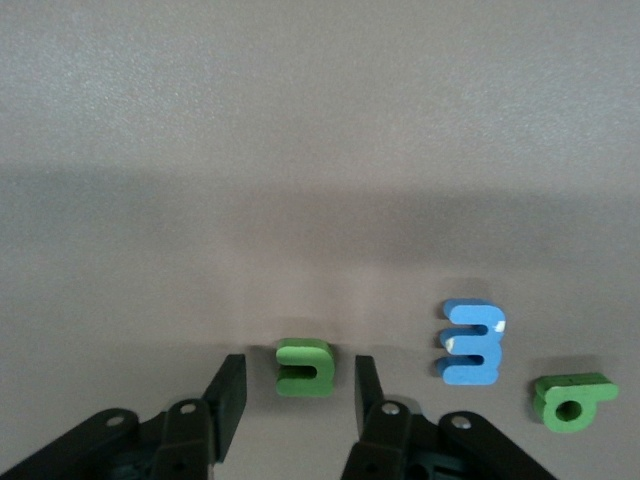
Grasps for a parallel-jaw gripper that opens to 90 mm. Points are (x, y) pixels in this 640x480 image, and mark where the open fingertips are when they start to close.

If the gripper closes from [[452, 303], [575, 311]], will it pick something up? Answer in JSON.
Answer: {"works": false, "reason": "finger_hits_object"}

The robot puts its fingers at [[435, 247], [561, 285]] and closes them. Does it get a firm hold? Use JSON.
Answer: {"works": false, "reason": "misses"}

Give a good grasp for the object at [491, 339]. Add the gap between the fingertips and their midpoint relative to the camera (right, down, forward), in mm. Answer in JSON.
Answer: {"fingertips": [[452, 416], [494, 255]], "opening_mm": 76, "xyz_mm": [64, 41, 166]}

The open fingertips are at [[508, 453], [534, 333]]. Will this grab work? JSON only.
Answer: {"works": false, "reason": "slips"}

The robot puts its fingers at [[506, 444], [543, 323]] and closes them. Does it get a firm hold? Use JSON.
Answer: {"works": false, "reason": "slips"}

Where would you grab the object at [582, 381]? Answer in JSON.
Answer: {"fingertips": [[564, 442], [576, 354]]}

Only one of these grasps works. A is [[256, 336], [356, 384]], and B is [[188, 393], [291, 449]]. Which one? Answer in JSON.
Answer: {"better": "A", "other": "misses"}

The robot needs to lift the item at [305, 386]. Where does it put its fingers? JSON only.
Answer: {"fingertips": [[251, 364], [360, 364]]}

